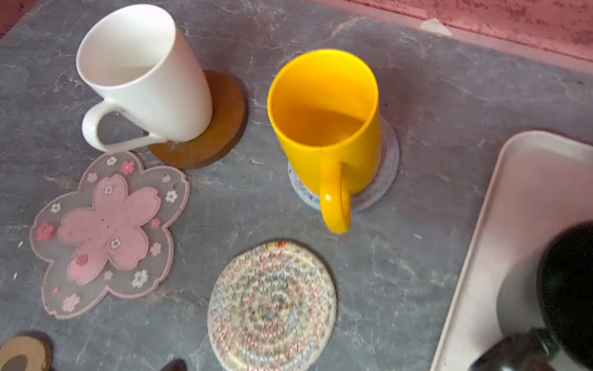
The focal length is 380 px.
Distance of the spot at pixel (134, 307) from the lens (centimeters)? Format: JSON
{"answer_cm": 35.6}
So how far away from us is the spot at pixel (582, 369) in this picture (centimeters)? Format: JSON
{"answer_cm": 17.6}
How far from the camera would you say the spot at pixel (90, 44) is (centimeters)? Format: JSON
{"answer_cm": 33.5}
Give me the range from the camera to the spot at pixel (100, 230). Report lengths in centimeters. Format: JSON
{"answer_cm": 39.3}
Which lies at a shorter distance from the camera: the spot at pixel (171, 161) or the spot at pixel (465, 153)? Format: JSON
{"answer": "spot at pixel (465, 153)"}
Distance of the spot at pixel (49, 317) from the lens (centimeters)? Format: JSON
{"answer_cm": 37.3}
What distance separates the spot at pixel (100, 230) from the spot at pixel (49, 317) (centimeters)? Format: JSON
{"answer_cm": 7.8}
